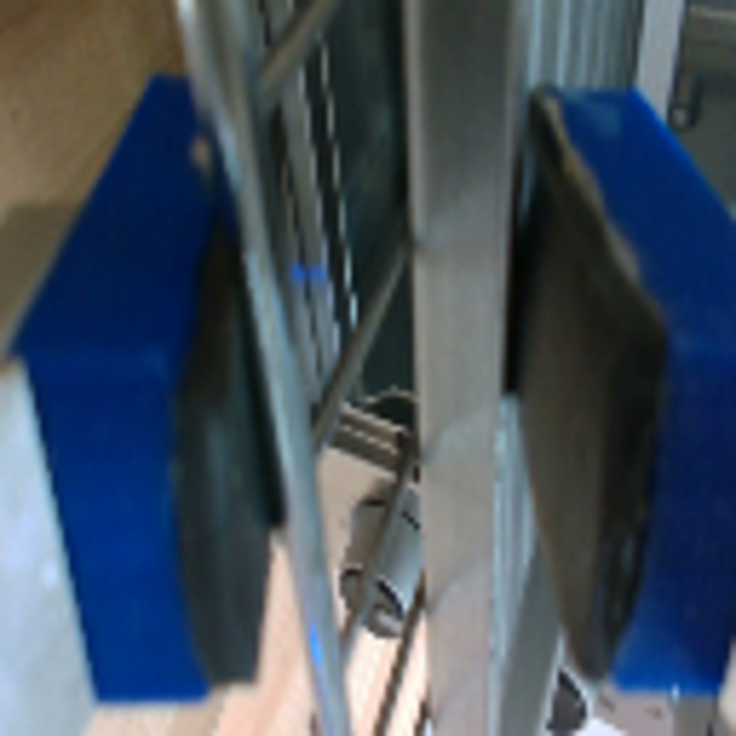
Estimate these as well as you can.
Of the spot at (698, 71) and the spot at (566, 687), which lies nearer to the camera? The spot at (566, 687)
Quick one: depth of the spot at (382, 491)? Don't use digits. Twenty-six centimetres
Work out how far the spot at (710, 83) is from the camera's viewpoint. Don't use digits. Thirty-three centimetres
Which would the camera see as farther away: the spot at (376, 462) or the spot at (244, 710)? The spot at (244, 710)
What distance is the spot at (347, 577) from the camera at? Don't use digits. Twenty-six centimetres
